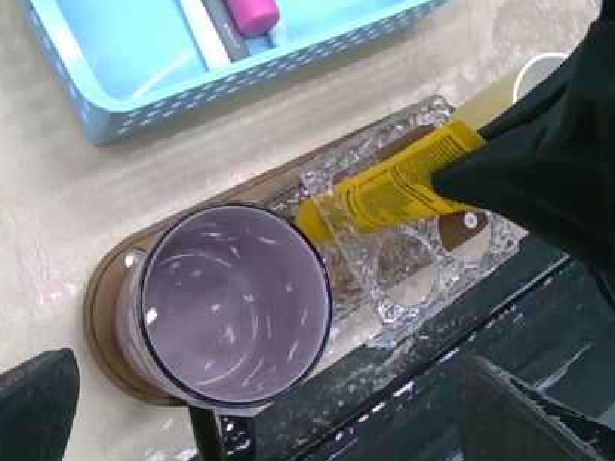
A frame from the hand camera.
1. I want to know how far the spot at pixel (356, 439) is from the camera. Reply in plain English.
It's 408 mm away.
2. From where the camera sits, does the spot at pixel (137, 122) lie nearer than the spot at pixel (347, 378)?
Yes
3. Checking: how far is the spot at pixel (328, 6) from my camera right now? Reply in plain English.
It's 462 mm away.
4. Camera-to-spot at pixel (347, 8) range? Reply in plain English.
The spot at pixel (347, 8) sits about 469 mm away.
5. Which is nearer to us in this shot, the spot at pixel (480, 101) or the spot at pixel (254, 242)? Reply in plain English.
The spot at pixel (254, 242) is nearer.
